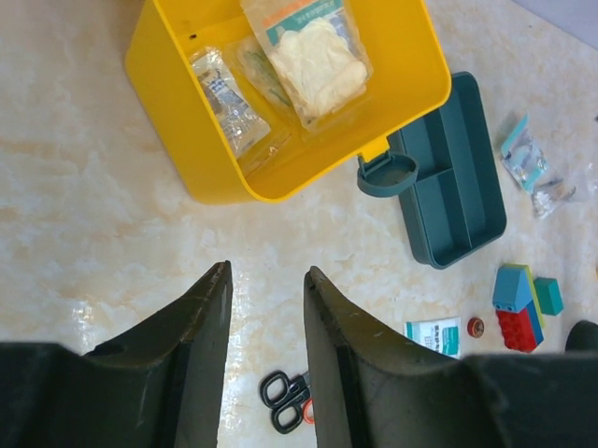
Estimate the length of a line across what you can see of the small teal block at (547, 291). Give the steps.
Real span ≈ 5.6 cm
Endpoints: (544, 278), (554, 315)
Span in the image = √((554 - 544)² + (315 - 278)²) = 38 px
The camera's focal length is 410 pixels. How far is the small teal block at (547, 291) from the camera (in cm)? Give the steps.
Depth = focal length · real span / span in the image = 410 · 5.6 / 38 = 60.4 cm
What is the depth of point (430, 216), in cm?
50.0
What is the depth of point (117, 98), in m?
0.33
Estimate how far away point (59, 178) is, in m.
0.31
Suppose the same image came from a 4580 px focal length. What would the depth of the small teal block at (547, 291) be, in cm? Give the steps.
Depth = focal length · real span / span in the image = 4580 · 5.6 / 38 = 674.9 cm
